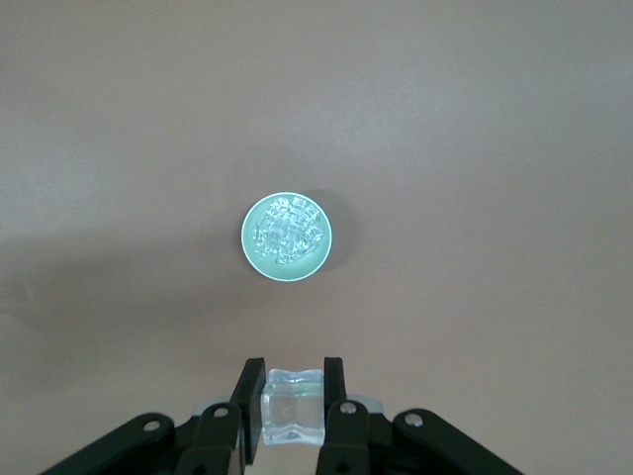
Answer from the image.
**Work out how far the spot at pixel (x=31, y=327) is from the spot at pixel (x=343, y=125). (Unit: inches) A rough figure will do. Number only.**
24

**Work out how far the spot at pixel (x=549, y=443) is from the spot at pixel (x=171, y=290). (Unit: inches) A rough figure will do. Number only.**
28

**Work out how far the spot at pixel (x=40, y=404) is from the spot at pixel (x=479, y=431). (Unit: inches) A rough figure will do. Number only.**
31

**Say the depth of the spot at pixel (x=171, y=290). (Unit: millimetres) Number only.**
632

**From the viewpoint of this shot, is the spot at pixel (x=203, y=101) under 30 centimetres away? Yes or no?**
No

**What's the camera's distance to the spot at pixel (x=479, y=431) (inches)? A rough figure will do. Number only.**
27

